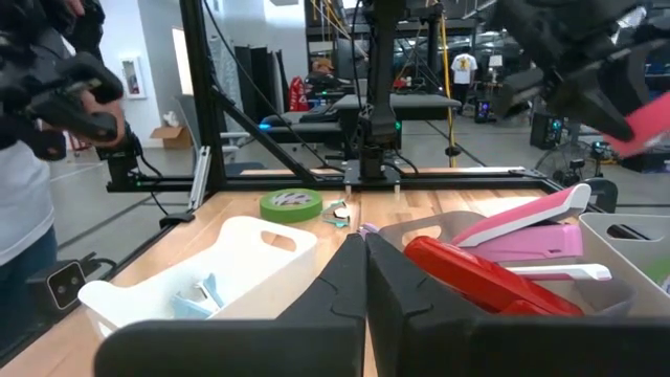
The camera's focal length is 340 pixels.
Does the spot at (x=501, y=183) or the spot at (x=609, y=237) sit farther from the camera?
the spot at (x=501, y=183)
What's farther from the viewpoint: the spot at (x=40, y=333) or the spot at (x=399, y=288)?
the spot at (x=40, y=333)
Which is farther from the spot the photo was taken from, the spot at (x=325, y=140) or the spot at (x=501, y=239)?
the spot at (x=325, y=140)
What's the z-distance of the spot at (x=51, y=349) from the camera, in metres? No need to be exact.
0.34 m
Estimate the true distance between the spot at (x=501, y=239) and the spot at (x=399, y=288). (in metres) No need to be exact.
0.31 m
